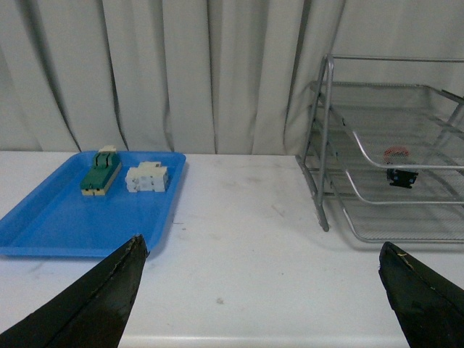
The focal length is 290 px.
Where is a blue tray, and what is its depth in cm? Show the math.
Location: (51, 217)
Opposite edges: (17, 204), (172, 204)
Span in pixels = 172 - 17 = 155 px
Physical span ≈ 26.7 cm
Depth = focal length * physical span / span in pixels = 290 * 26.7 / 155 = 50.0 cm
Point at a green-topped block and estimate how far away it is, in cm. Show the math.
Location: (100, 172)
Opposite edges: (90, 167), (114, 179)
Span in pixels = sqrt((114 - 90)^2 + (179 - 167)^2) = 27 px
Physical span ≈ 5.6 cm
Depth = focal length * physical span / span in pixels = 290 * 5.6 / 27 = 60.1 cm
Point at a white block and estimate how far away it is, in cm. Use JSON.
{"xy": [146, 178], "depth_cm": 57.1}
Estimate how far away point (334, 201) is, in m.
0.571
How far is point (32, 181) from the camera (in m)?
0.611
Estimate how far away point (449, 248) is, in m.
0.464
